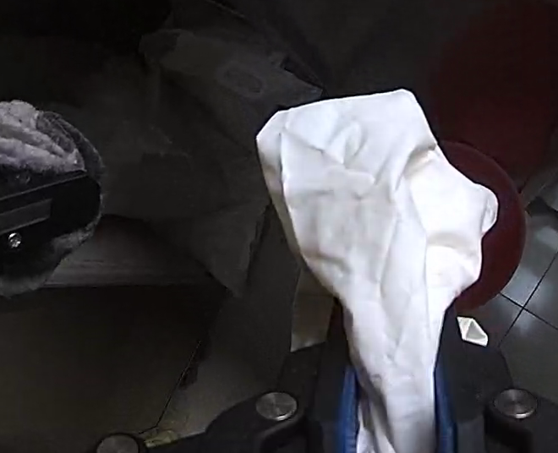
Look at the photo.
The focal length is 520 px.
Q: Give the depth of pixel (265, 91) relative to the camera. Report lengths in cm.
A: 64.4 centimeters.
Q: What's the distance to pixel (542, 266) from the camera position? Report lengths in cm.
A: 74.6 centimeters.
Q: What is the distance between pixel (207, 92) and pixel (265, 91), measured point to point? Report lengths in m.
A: 0.076 meters.
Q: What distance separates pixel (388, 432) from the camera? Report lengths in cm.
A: 8.8 centimeters.
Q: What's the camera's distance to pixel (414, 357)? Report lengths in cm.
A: 8.9 centimeters.
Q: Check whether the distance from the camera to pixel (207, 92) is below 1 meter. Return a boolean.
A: True
